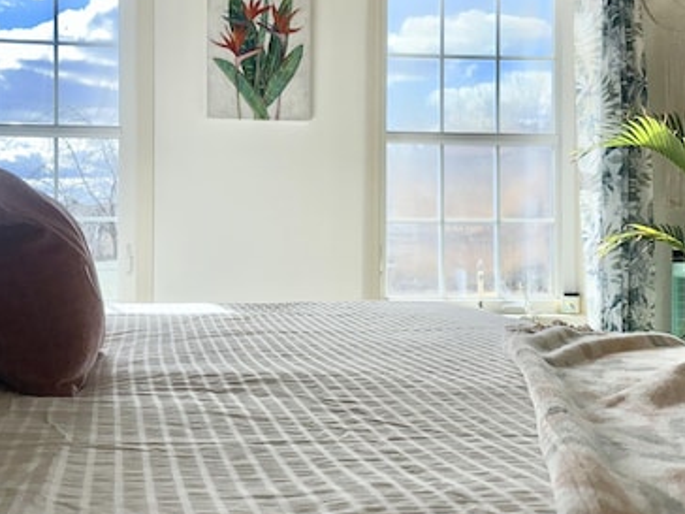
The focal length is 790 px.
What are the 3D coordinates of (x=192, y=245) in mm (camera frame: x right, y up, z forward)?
(-660, 50, 3419)

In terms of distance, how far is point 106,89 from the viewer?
11.2 feet

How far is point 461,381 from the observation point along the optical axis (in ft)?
4.23

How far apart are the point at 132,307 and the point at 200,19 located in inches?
63.3

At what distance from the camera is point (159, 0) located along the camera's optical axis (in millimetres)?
3329

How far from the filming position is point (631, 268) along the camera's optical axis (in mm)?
3691

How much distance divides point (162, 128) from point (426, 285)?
56.4 inches

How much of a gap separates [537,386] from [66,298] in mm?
644

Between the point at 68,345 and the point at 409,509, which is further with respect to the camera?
the point at 68,345

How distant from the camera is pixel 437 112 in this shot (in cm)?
380

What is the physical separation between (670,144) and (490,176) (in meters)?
0.84

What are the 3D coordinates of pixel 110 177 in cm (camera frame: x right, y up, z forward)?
(-104, 35, 343)

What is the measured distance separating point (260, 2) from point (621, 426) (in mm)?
2881

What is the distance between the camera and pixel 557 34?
3.90 meters

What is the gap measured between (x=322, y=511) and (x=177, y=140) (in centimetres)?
287

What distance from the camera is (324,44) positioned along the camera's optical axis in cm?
350

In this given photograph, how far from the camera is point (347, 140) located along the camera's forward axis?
140 inches

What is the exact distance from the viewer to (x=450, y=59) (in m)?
3.79

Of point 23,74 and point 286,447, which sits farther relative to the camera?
point 23,74

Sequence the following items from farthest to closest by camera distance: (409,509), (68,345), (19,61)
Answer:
1. (19,61)
2. (68,345)
3. (409,509)

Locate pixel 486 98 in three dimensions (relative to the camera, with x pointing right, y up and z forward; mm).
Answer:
(688, 766, 3852)

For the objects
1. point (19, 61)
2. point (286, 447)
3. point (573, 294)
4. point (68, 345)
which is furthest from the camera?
point (573, 294)

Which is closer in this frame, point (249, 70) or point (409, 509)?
point (409, 509)
